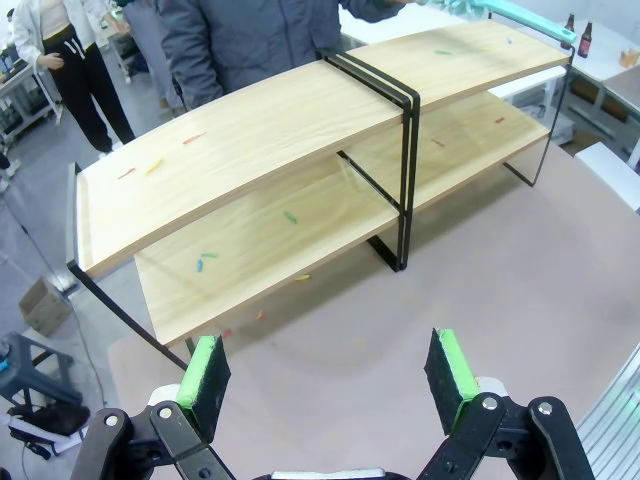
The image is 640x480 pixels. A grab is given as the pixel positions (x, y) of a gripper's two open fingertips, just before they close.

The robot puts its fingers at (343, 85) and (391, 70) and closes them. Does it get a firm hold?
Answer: Yes

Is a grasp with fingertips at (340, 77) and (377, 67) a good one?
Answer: Yes

